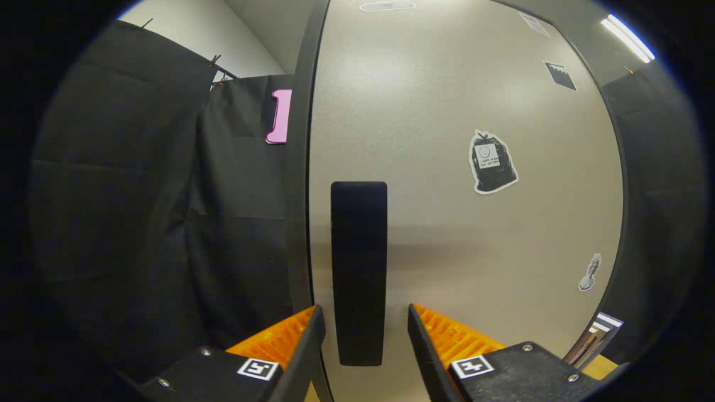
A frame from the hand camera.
(1) Report the depth value at the closed grey cabinet door at (463,242).
a: 9.5 inches
b: 3.4 inches
c: 2.1 inches
d: 5.7 inches
Solution: d
(2) Can you measure the closed grey cabinet door at (463,242) to the black vertical handle at (359,271)?
a: 2.9 inches
b: 1.8 inches
Solution: a
(3) Estimate the extra distance from the camera to pixel (205,161) compared with the trash-bag sticker at (492,162).
a: 37.7 inches
b: 26.9 inches
Solution: b
